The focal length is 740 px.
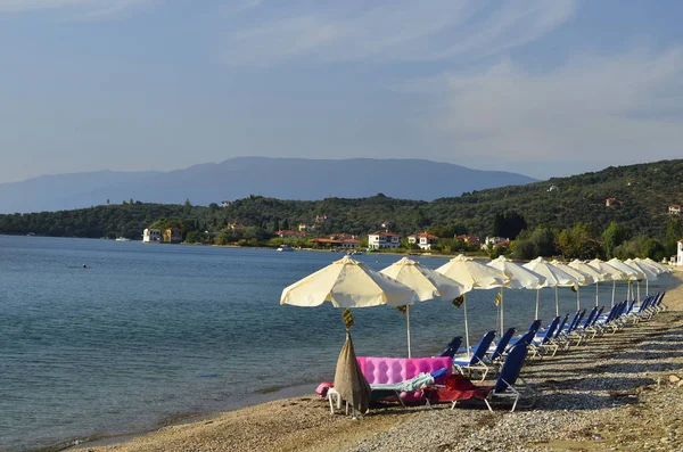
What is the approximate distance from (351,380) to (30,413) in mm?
5523

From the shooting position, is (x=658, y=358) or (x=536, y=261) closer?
(x=658, y=358)

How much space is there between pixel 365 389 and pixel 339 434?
3.35ft

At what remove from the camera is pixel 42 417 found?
37.9 ft

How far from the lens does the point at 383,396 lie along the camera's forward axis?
10219 millimetres

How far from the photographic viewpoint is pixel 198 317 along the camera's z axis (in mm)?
28219

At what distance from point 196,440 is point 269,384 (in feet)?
16.0

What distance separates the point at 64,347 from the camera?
756 inches

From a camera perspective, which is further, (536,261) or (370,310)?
(370,310)

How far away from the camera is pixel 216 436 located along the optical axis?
939 cm

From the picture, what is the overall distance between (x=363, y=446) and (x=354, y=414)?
184 centimetres

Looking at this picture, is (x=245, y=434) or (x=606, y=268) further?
(x=606, y=268)

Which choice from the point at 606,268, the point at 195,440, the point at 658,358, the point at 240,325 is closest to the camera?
the point at 195,440

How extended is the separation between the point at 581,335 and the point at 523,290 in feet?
125

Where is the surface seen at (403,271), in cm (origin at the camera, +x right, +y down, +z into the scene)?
(100, 74, 1195)

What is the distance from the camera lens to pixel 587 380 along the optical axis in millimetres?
11414

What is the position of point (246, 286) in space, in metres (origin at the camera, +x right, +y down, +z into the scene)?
(-6.17, 3.92, 47.94)

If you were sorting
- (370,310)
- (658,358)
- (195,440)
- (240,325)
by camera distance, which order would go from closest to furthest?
1. (195,440)
2. (658,358)
3. (240,325)
4. (370,310)

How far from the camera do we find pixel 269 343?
20453 millimetres

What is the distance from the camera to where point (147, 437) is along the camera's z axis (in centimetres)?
1006

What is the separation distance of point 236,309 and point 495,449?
2523 cm

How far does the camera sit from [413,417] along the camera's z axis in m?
9.41

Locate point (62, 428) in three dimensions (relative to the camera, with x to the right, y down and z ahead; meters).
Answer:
(-4.12, 2.99, 10.88)
